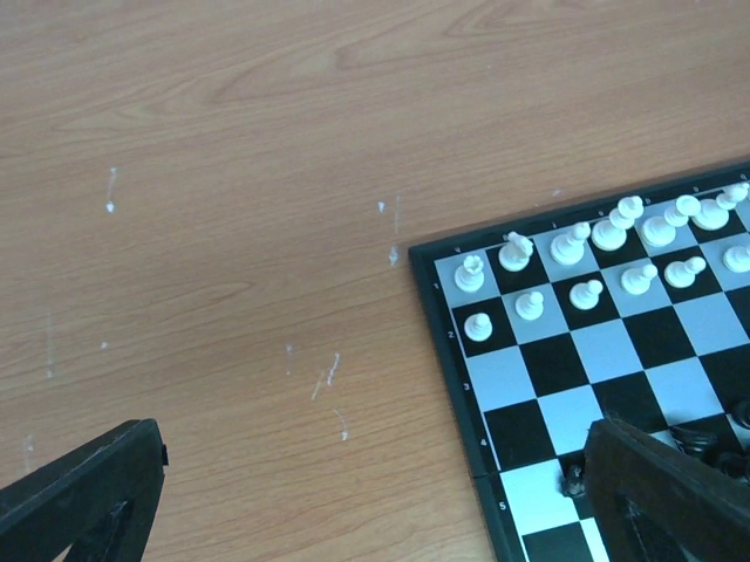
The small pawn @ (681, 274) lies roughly 0.25m from the fingertips.
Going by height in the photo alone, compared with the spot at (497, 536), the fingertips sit higher.
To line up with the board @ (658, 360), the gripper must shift right.
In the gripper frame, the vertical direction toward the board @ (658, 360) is down.
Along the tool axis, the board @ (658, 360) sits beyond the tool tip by 0.15m.
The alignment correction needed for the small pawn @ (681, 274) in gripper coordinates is 0.18m right and 0.04m down.
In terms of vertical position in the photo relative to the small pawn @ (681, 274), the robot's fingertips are further down.
